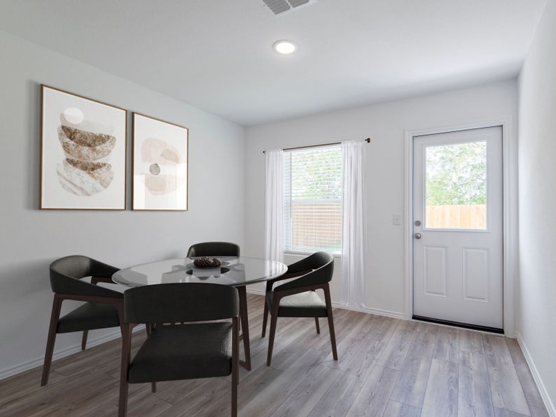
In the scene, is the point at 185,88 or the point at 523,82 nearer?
the point at 523,82

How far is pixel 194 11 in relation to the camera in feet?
6.71

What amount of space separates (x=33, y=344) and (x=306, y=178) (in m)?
3.23

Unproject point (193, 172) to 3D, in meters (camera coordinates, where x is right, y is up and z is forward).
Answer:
(-1.04, 0.45, 3.88)

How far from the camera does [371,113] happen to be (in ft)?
12.1

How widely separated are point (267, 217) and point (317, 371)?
95.5 inches

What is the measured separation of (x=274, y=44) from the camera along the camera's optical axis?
7.91ft

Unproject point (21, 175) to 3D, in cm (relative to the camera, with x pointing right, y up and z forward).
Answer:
(-194, 25, 245)

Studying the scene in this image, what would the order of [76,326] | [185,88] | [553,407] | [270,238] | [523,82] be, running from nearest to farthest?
[553,407] < [76,326] < [523,82] < [185,88] < [270,238]

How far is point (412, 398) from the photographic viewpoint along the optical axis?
1.97 metres

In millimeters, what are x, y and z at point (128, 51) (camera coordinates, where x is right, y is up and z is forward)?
(-1208, 1277, 2579)

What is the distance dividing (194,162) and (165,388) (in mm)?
2516

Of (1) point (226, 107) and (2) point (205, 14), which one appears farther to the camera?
(1) point (226, 107)

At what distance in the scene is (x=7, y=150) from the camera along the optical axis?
93.5 inches

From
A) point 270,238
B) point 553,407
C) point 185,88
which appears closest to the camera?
point 553,407

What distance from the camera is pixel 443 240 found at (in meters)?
3.28

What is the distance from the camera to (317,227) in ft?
13.6

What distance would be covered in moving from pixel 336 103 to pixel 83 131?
2.61 meters

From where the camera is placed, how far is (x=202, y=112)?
402 cm

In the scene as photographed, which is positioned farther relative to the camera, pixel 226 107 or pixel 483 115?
pixel 226 107

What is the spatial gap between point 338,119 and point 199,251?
7.71ft

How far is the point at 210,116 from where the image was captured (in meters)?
4.16

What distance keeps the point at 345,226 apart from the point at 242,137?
2.12 metres
